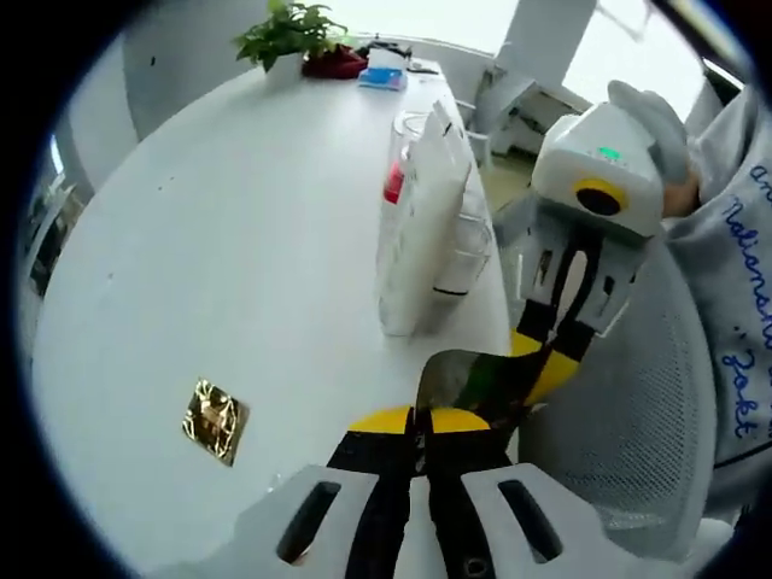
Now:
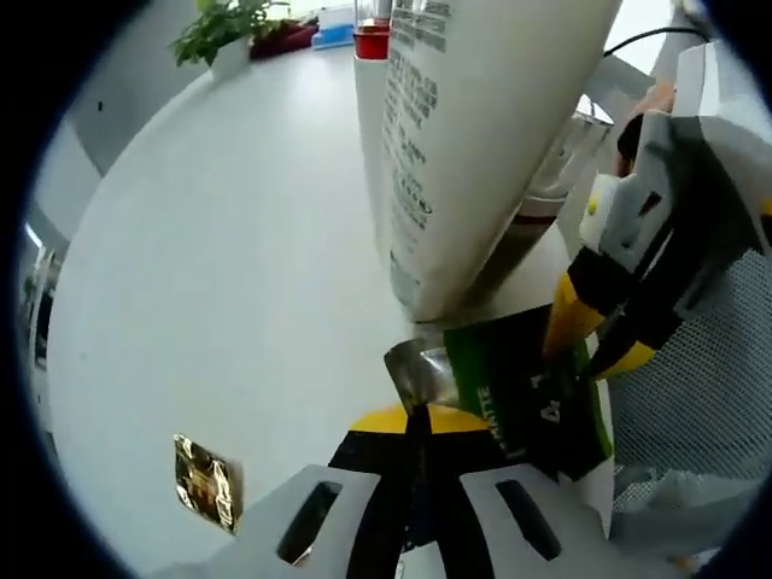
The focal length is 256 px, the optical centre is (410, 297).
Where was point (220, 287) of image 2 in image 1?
[262, 286]
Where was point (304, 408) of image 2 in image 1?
[308, 375]
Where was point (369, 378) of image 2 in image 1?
[353, 365]
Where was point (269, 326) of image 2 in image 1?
[295, 320]
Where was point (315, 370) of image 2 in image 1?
[320, 353]
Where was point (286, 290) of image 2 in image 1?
[311, 300]
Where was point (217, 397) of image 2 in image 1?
[246, 358]
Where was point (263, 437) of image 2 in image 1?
[274, 389]
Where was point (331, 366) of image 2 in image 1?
[330, 353]
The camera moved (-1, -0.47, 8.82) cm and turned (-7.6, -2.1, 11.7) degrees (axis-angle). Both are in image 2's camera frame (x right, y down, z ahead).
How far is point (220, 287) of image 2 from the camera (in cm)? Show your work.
In image 1: (262, 286)
Lens distortion: too large to triangulate
Depth by eye ≈ 14.3 cm
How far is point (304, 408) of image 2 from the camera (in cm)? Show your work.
In image 1: (308, 375)
Lens distortion: too large to triangulate
Depth by eye ≈ 12.0 cm
